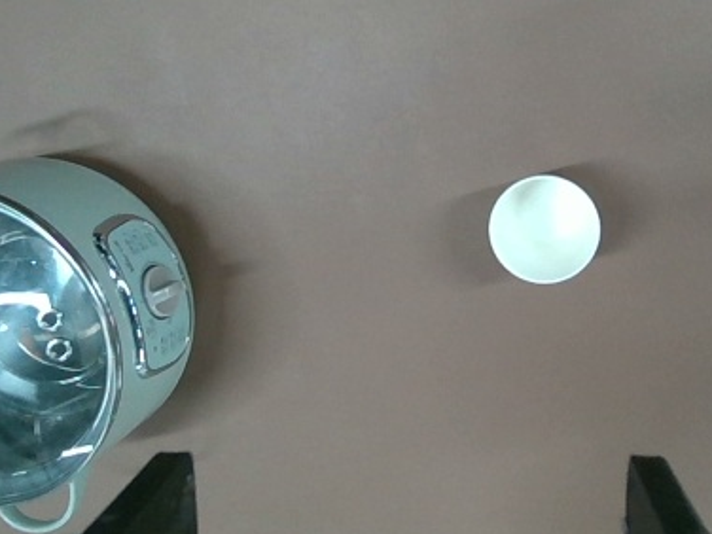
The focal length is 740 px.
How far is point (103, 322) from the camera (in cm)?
50.9
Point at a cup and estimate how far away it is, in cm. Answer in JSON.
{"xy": [546, 228], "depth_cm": 54.3}
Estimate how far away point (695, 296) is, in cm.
59.7
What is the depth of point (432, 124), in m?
0.591
